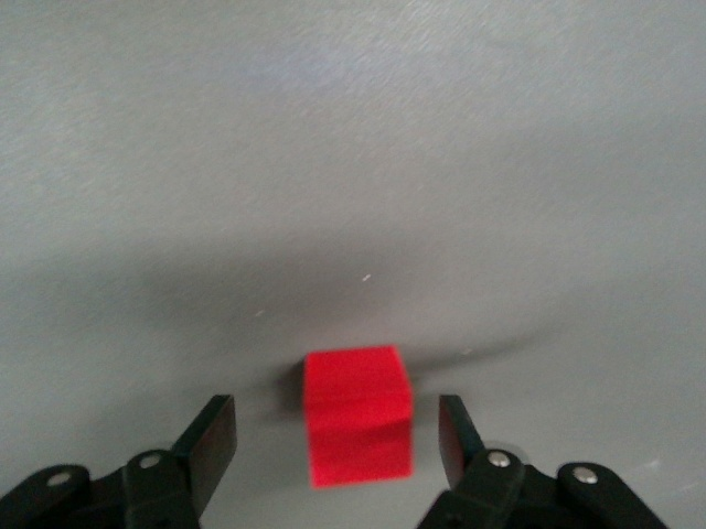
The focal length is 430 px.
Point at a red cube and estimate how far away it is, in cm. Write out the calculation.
Location: (356, 388)
Opposite edges: (353, 349), (366, 481)
Size in the image = √((366 − 353)² + (481 − 349)²) = 133 px
Physical size ≈ 4.5 cm
Distance from the camera = focal length × physical size ÷ size in the image = 430 × 4.5 ÷ 133 = 14.5 cm
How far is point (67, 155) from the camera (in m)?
0.142
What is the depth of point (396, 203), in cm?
15.6
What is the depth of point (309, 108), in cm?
14.6
